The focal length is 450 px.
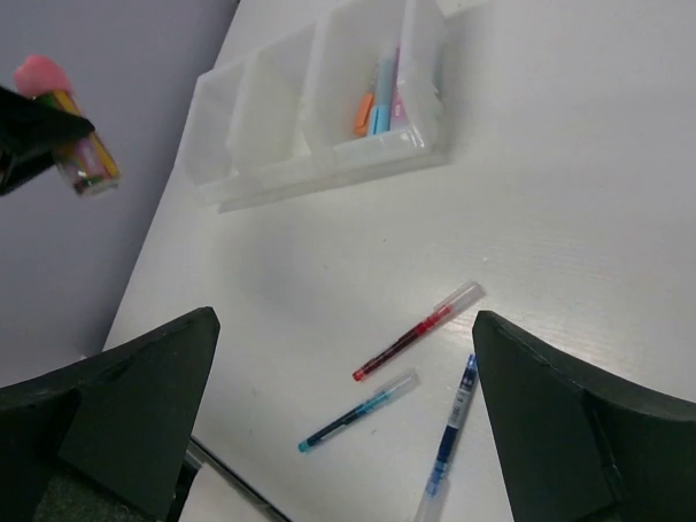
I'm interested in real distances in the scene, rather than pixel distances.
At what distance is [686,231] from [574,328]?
9.6 centimetres

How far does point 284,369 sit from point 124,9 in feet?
2.157

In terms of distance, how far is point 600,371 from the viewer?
0.092m

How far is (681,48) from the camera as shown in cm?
32.4

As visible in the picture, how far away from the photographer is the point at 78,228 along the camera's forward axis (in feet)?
2.436

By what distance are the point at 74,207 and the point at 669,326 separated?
0.800 metres

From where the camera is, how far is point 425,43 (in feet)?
1.373

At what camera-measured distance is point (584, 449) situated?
0.075 m

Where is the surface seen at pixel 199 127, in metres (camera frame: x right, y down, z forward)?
(-0.205, -0.184, 0.626)

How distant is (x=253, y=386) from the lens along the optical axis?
0.503m

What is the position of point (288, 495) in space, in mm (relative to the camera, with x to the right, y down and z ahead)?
(-56, 224, 428)

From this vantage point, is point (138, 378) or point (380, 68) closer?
point (138, 378)

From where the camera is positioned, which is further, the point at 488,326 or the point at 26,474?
the point at 488,326

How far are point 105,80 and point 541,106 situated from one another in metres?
0.681

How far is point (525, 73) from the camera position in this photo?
402 mm

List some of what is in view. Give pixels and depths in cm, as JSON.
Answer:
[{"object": "tray", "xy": [327, 174], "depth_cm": 49.0}, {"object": "highlighters", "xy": [379, 100], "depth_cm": 48.6}]

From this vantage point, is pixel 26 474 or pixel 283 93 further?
pixel 283 93

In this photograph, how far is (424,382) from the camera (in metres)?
0.375
